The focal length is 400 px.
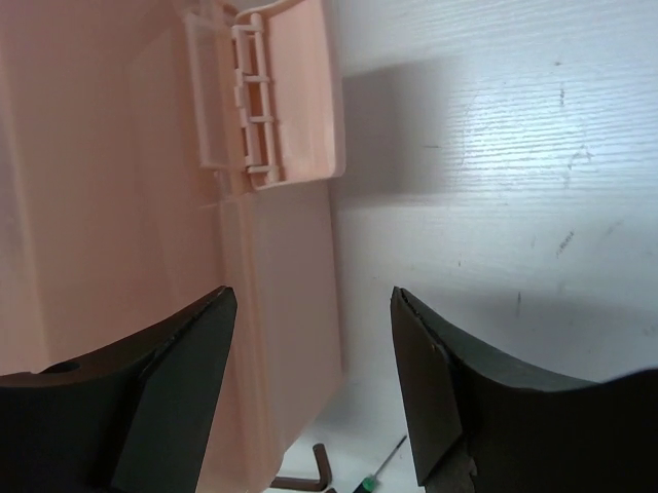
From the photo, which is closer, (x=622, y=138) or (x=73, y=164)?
(x=73, y=164)

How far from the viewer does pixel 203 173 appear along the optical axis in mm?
184

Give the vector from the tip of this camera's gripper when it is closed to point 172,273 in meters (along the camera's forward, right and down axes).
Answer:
(0.026, -0.062, -0.007)

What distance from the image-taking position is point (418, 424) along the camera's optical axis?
0.11 m

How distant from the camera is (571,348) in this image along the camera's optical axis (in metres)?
0.23

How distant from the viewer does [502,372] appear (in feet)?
0.24

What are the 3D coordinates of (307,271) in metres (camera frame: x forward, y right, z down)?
(0.258, -0.014, 0.012)

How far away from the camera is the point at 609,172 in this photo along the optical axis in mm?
209

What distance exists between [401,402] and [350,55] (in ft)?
0.81

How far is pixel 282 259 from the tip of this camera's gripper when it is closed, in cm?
8.3

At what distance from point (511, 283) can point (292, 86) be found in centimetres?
16.9

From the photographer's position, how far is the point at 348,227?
0.966 feet

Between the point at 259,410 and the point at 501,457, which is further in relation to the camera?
the point at 259,410

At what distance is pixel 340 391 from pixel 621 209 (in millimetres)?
224

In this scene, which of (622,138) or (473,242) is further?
(473,242)

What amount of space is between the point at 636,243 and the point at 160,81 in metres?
0.25

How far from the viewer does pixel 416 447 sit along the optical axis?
111 mm

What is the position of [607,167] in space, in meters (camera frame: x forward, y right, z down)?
(0.210, 0.146, -0.045)

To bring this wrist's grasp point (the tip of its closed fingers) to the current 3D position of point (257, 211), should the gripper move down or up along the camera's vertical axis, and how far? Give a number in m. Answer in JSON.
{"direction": "up", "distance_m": 0.038}

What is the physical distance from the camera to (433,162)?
257 mm

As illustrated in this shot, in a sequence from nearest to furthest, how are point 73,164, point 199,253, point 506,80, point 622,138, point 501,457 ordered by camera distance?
point 501,457 → point 73,164 → point 199,253 → point 622,138 → point 506,80

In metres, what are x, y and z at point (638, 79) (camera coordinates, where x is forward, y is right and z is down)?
(0.198, 0.154, -0.086)

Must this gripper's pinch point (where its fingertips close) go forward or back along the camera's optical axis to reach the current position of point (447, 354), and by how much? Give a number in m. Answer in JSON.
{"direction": "back", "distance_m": 0.063}

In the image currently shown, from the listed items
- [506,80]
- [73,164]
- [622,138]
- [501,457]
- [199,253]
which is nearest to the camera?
[501,457]

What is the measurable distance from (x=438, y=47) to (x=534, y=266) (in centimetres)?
14.5

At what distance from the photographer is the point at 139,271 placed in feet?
0.55

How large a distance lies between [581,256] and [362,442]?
0.21 metres
